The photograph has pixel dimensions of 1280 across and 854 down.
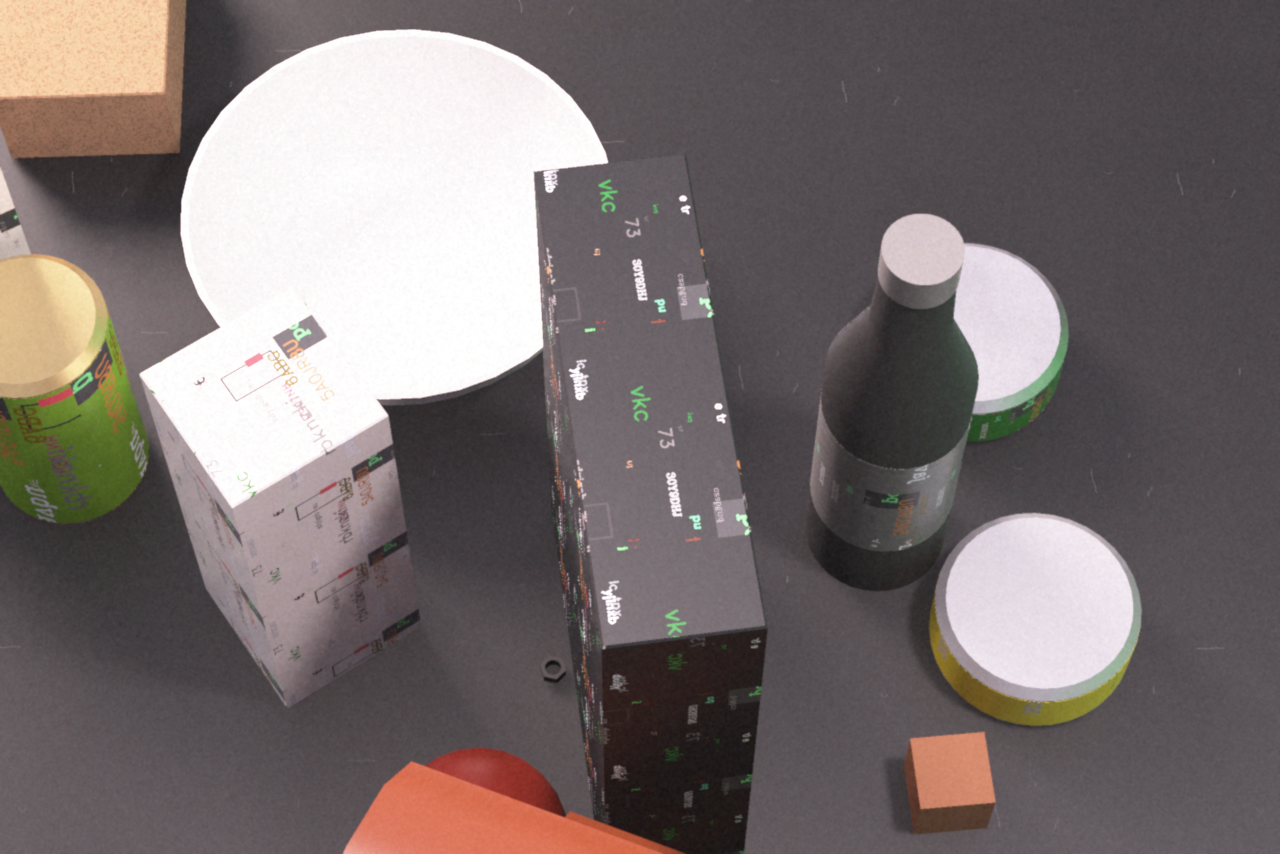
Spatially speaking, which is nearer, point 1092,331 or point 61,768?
point 61,768

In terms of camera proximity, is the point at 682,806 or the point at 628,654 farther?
the point at 682,806

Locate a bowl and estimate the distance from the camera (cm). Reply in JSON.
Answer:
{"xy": [388, 204], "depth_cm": 131.9}

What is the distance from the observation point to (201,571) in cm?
121.6

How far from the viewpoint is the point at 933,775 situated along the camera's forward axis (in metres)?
1.164

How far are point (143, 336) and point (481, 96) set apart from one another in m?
0.185

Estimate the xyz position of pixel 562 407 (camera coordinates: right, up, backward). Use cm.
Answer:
(-2.7, 0.7, -100.5)

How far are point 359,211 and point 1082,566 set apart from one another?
0.366 metres

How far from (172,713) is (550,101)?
31.6 centimetres

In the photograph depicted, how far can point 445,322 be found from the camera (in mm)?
1291

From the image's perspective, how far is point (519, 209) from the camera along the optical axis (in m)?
1.309

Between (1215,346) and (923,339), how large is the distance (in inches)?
10.47

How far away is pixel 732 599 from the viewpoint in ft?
3.071

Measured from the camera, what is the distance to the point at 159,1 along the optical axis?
131.6 centimetres

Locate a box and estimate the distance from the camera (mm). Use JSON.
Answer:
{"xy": [288, 493], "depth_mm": 1058}

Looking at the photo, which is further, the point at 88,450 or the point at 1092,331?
the point at 1092,331

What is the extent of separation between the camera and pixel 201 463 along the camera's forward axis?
1.049m

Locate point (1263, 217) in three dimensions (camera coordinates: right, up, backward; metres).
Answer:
(0.284, 0.095, -1.322)

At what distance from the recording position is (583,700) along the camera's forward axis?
1.142 meters
